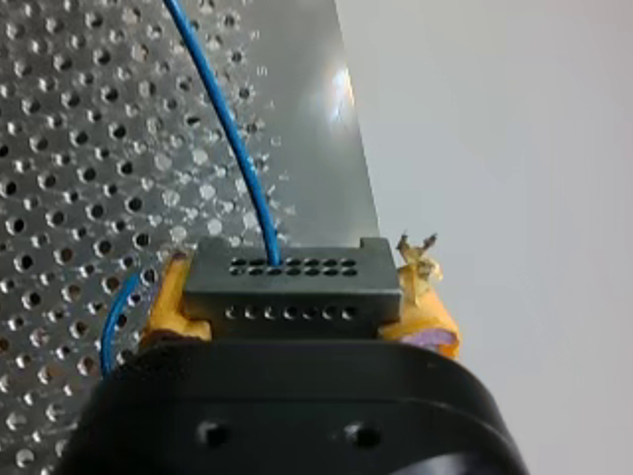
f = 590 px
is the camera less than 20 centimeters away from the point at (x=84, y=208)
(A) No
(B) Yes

(A) No

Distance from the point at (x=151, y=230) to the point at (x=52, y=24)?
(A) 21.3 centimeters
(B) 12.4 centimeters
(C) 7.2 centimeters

(B) 12.4 centimeters

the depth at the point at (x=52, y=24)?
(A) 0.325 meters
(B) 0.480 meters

(A) 0.325 meters

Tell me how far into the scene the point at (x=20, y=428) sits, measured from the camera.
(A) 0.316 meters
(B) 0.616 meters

(A) 0.316 meters

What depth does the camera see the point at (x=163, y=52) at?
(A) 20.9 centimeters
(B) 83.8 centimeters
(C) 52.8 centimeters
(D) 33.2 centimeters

(D) 33.2 centimeters

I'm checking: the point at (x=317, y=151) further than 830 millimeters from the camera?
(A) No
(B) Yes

(A) No

